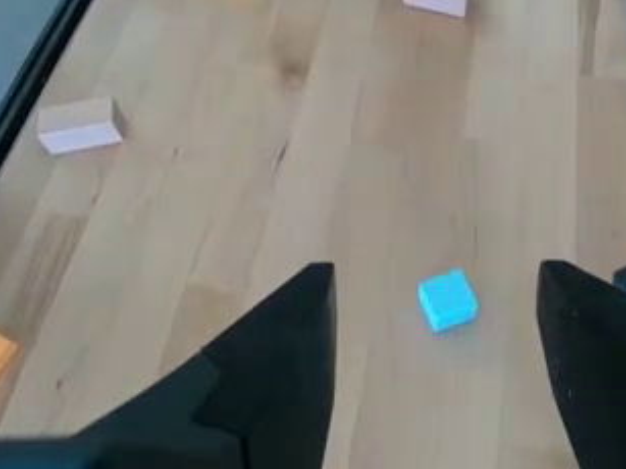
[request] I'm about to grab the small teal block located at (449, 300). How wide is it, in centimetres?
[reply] 3.7
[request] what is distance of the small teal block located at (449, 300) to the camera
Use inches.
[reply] 17.8
